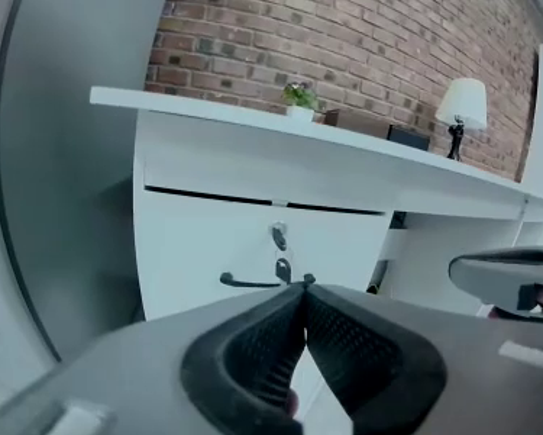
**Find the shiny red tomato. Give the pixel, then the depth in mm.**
Not in view

**Can you tell how far the spot at pixel (404, 166) is from the camera? Measure in mm. Roughly is fine. Just the number.**
256

**Give the pixel coordinates of the lock.**
(277, 234)

**Depth estimate for the small plant, please. Measure in mm. Roughly is fine. Just the number.**
550

**Point to a dark handle.**
(252, 282)

